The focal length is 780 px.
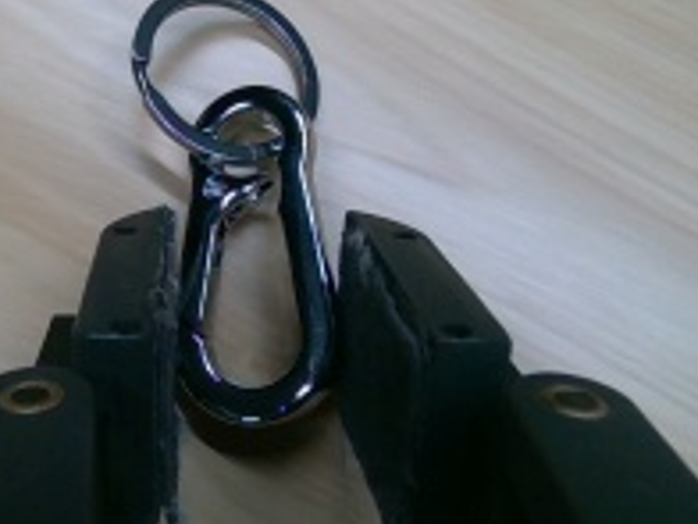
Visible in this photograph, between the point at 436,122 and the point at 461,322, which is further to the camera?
the point at 436,122

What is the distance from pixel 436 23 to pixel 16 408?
3.70 inches

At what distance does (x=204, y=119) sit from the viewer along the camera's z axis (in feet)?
0.346

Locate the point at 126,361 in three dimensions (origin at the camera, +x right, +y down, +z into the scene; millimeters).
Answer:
(-21, 9, 70)

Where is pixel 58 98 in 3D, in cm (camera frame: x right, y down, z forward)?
(-4.5, -2.6, 11.4)

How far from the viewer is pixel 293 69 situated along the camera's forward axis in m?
0.123

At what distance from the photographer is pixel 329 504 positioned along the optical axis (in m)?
0.107

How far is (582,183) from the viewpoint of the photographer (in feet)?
0.418

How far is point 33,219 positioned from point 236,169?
3.5 centimetres

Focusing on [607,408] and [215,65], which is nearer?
[607,408]

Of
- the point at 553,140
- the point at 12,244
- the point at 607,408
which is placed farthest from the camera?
the point at 553,140

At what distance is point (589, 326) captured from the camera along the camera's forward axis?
0.122 metres

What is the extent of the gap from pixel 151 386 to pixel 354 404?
0.028 metres

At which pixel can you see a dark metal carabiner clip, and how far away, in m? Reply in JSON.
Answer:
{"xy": [251, 401], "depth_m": 0.093}

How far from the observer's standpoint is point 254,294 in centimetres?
9.8

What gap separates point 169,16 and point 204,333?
0.184 ft

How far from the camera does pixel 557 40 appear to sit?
5.25 inches

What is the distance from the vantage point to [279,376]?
0.095 metres
